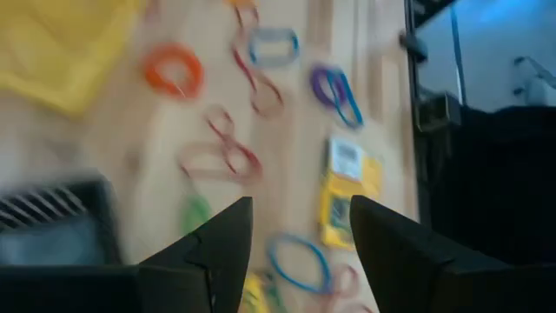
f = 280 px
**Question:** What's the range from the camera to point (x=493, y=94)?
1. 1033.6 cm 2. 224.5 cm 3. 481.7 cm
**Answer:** 2

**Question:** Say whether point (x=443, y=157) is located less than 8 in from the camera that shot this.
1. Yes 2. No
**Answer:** 2

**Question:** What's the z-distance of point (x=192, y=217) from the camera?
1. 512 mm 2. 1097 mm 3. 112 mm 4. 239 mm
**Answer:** 4

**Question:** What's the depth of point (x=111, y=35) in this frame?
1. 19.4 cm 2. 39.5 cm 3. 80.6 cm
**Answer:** 1

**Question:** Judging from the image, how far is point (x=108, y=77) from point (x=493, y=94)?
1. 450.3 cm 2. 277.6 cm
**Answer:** 2

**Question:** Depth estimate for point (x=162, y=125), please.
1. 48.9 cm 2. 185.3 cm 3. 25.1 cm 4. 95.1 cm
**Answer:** 3

